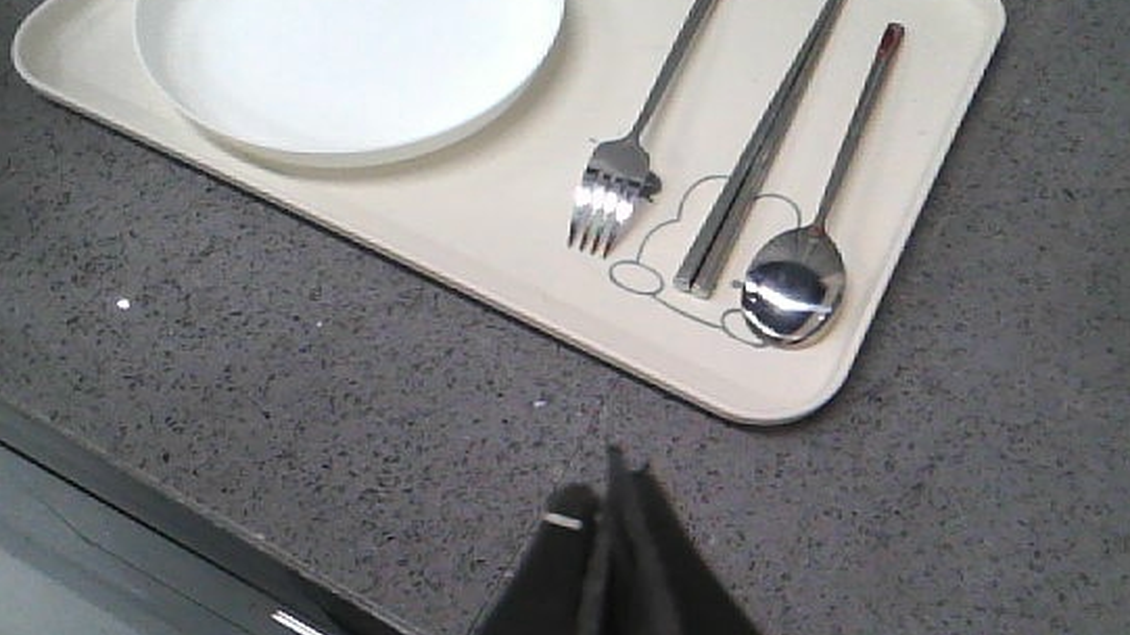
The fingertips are 21 centimeters off the work surface.
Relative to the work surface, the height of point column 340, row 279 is 0 centimeters.
